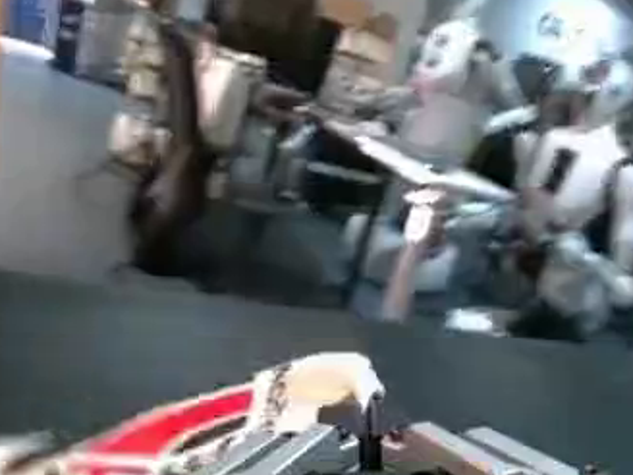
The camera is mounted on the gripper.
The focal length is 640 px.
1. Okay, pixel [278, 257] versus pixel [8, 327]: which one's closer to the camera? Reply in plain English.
Between pixel [278, 257] and pixel [8, 327], the lens is nearest to pixel [8, 327].
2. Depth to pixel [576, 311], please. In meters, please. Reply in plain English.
The distance between the lens and pixel [576, 311] is 2.21 m.
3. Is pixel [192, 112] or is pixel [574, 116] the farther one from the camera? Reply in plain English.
Seen from the camera, of pixel [192, 112] and pixel [574, 116] the further one is pixel [574, 116].
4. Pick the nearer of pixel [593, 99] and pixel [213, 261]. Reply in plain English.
Between pixel [593, 99] and pixel [213, 261], the one that comes first in depth is pixel [213, 261].
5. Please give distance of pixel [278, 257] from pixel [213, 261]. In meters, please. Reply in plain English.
Taking depth into account, pixel [278, 257] and pixel [213, 261] are 0.18 m apart.
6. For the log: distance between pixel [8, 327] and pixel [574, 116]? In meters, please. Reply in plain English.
The distance separating pixel [8, 327] and pixel [574, 116] is roughly 2.02 m.
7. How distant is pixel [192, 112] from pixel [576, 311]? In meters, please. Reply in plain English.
The distance of pixel [576, 311] from pixel [192, 112] is about 1.48 m.
